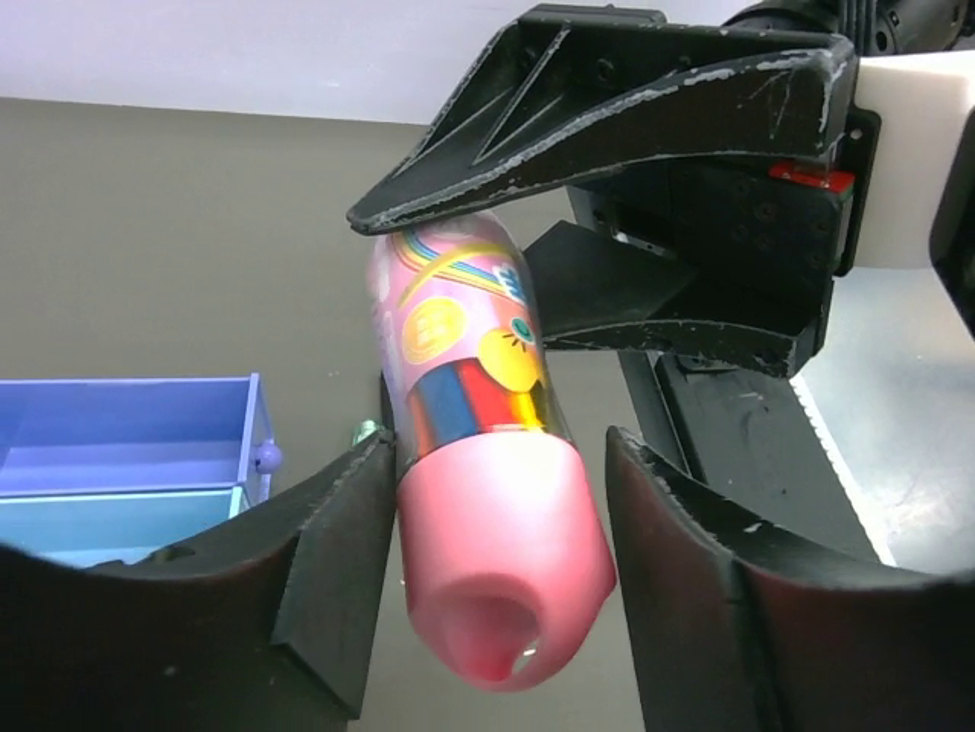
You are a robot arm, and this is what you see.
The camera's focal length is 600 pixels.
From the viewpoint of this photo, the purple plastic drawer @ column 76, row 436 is 0.386 m away.
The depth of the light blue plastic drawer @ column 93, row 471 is 0.383 m.
